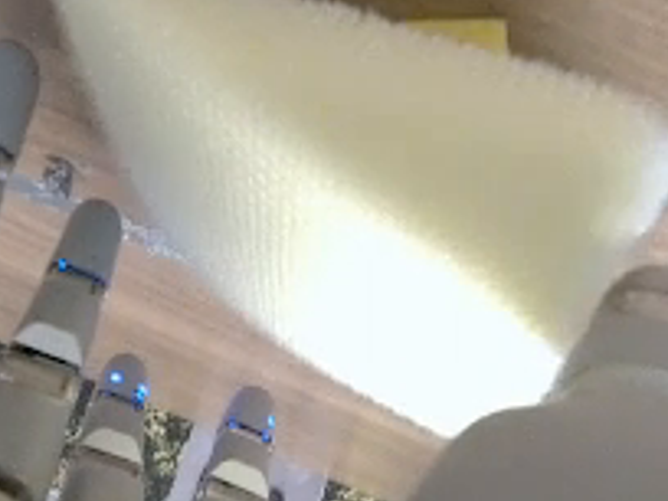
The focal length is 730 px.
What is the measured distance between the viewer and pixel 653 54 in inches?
5.30

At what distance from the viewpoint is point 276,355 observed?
31.5 cm

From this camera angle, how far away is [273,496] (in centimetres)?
47.8

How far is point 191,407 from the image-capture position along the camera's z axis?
1.474 feet

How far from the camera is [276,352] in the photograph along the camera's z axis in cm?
31.1

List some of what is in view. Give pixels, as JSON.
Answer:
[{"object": "pale sponge", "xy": [345, 178]}, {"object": "yellow block", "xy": [463, 31]}]
